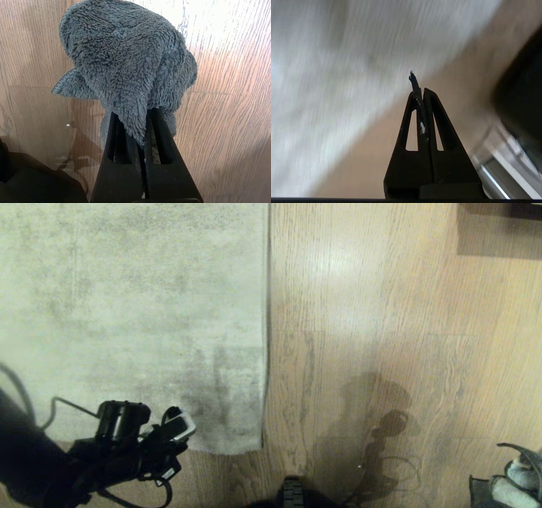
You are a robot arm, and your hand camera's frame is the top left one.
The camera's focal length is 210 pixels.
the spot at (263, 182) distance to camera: 59.0 centimetres
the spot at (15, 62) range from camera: 42.5 centimetres
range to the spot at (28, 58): 42.4 centimetres
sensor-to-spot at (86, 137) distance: 50.7 centimetres
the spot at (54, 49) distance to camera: 42.2 centimetres
